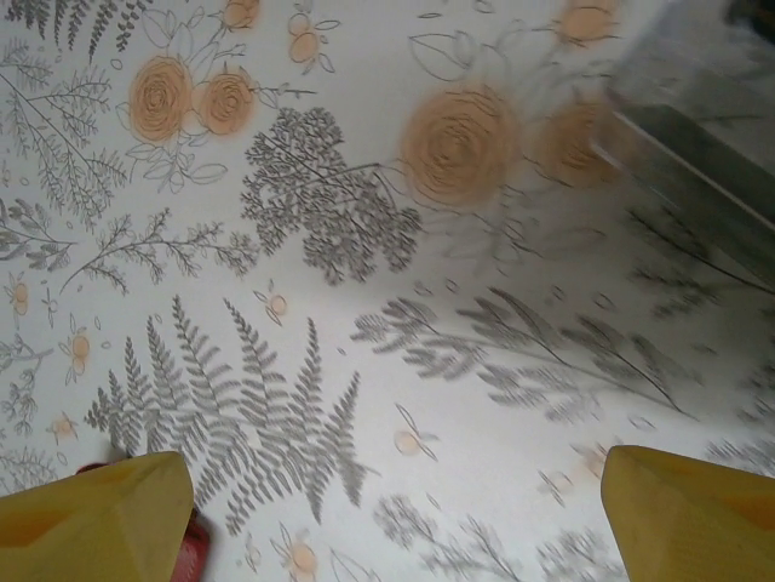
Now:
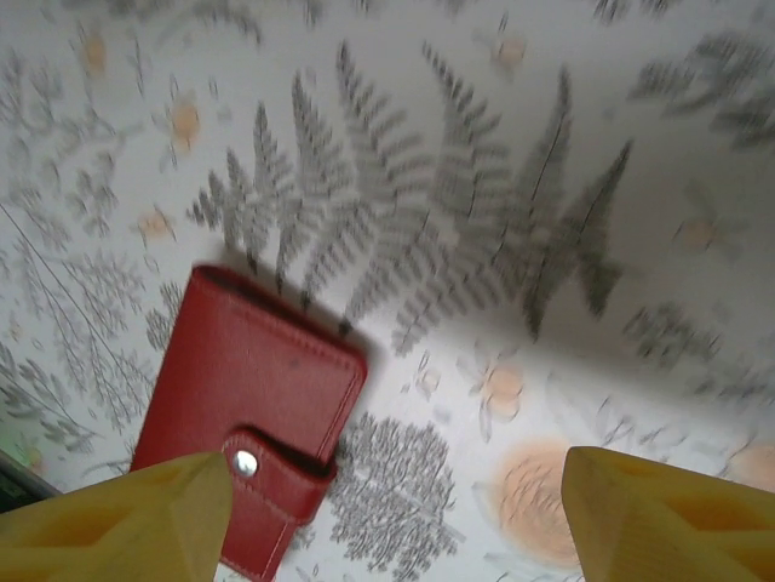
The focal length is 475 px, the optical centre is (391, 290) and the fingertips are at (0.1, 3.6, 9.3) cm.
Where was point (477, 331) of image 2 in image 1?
[280, 515]
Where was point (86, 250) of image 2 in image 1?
[16, 447]
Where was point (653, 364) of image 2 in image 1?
[398, 543]
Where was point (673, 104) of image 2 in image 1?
[379, 345]
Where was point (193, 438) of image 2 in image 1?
out of view
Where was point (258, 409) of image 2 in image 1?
out of view
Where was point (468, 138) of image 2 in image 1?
[258, 367]
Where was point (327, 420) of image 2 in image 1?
out of view
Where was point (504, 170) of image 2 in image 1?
[283, 391]
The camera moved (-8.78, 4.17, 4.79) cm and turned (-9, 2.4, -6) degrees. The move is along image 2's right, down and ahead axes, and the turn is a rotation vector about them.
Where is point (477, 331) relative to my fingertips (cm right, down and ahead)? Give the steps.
Same point in image 1: (280, 515)
Lens distortion: small
With the camera's turn undone = (280, 515) rotated by (9, -2.4, 6) degrees = (248, 418)
Parallax in x = 248 − 477 = -229 px
Pixels from centre = 248 − 391 = -143 px
Depth = (focal length × move right − pixels from centre × move ahead) / parallax = (475 × (-8.78) − (-143) × 4.79) / (-229) = (-4170.5 − (-684.97)) / (-229) = -3485.53 / (-229) = 15.2 cm
Right of the camera = (x − centre x) × depth / focal length = (477 − 391) × 15.2 / 475 = 2.8 cm
Down from the camera = (y − centre y) × depth / focal length = (331 − 290) × 15.2 / 475 = 1.3 cm
Offset = (right, down, depth) − fingertips = (2.8, 1.3, 15.2) − (0.1, 3.6, 9.3) = (2.7, -2.3, 5.9) cm
Is that point where the fingertips would close? no
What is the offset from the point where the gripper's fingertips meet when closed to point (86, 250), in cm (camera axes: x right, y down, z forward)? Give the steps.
Same point in image 1: (16, 447)
Lens distortion: small
With the camera's turn undone = (16, 447) rotated by (9, -2.4, 6) degrees = (-15, 331)
Parallax in x = -15 − 86 = -101 px
Pixels from centre = -15 − 391 = -406 px
Depth = (focal length × move right − pixels from centre × move ahead) / parallax = (475 × (-8.78) − (-406) × 4.79) / (-101) = (-4170.5 − (-1944.74)) / (-101) = -2225.76 / (-101) = 22.0 cm
Right of the camera ≈ -14.3 cm
Down from the camera ≈ -1.9 cm
Offset = (right, down, depth) − fingertips = (-14.3, -1.9, 22.0) − (0.1, 3.6, 9.3) = (-14.4, -5.5, 12.7) cm
Is that point where the fingertips would close? no
